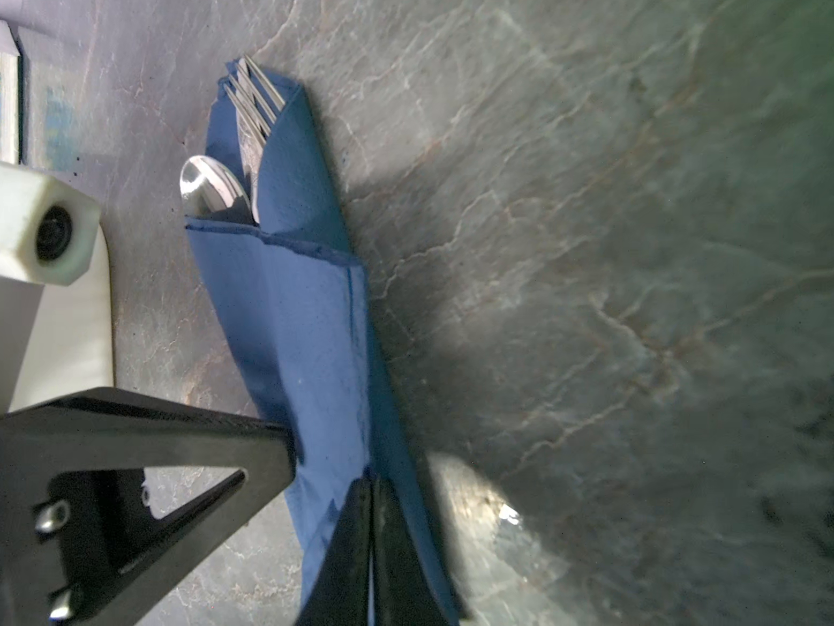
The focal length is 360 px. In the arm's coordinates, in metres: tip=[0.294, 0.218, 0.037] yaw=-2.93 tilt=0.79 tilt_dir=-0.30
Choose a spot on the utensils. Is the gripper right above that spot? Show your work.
Utensils: at (253, 121)
Spot straight below the gripper: (409, 464)
Error right in the image ≈ -0.070 m
Error up in the image ≈ 0.107 m
Image right, in the arm's axes = (cos(yaw), sin(yaw)) = (cos(-2.93), sin(-2.93)) = (-0.978, -0.210)
Image up, in the arm's axes = (-sin(yaw), cos(yaw)) = (0.210, -0.978)
Move = error right · image right + error up · image up = -0.070 · (-0.978, -0.210) + 0.107 · (0.210, -0.978) = (0.091, -0.090) m
New position = tip + move = (0.294, 0.218) + (0.091, -0.090) = (0.385, 0.128) m
Distance to move = √(0.091² + (-0.090)²) = 0.128 m
Lined up (within 0.02 m)? 0.128 ≥ 0.02, so no
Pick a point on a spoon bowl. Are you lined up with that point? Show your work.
Spoon bowl: at (212, 189)
Spot straight below the gripper: (409, 464)
Error right in the image ≈ -0.094 m
Error up in the image ≈ 0.085 m
Image right, in the arm's axes = (cos(yaw), sin(yaw)) = (cos(-2.93), sin(-2.93)) = (-0.978, -0.210)
Image up, in the arm's axes = (-sin(yaw), cos(yaw)) = (0.210, -0.978)
Move = error right · image right + error up · image up = -0.094 · (-0.978, -0.210) + 0.085 · (0.210, -0.978) = (0.110, -0.063) m
New position = tip + move = (0.294, 0.218) + (0.110, -0.063) = (0.404, 0.155) m
Distance to move = √(0.110² + (-0.063)²) = 0.127 m
Lined up (within 0.02 m)? 0.127 ≥ 0.02, so no
